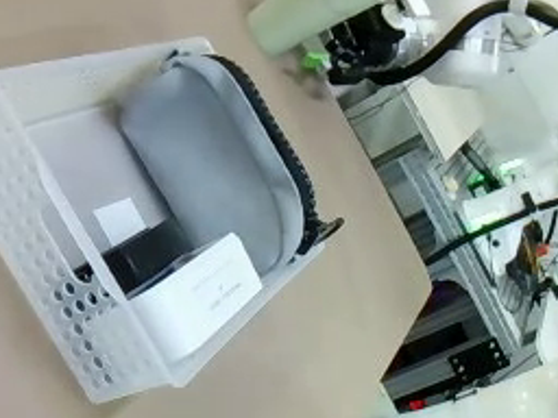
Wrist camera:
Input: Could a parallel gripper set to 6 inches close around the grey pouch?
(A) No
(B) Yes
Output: B
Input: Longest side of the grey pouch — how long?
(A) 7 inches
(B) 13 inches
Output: A
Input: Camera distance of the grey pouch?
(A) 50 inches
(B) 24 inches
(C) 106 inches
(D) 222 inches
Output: B
